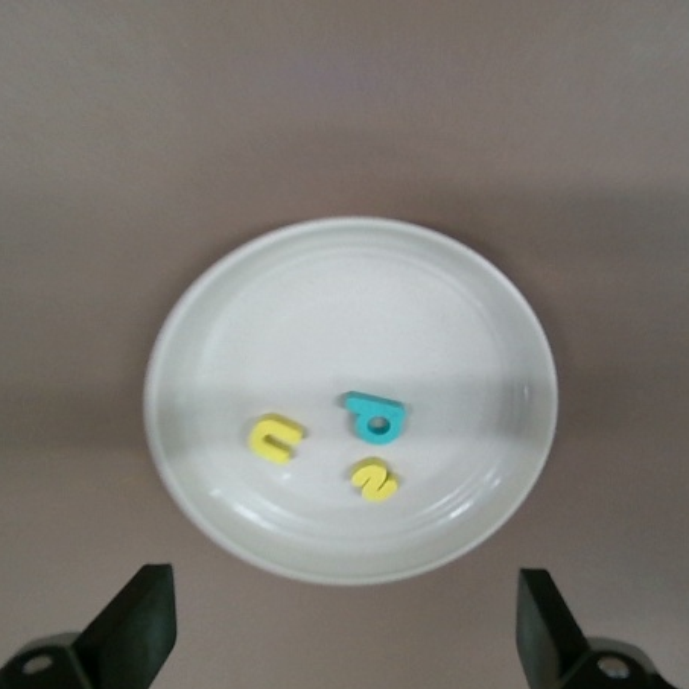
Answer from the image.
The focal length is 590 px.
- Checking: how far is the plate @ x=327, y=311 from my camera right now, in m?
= 0.285
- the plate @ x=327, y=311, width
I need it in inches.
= 7.7
